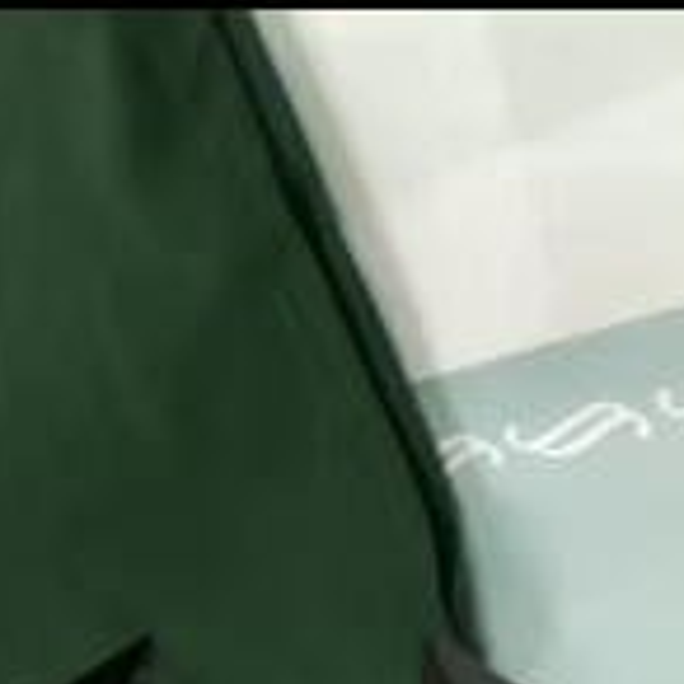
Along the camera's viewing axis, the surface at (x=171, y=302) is 303 mm out.
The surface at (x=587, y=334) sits 230 mm from the camera.
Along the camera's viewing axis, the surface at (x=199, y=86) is 286 mm out.
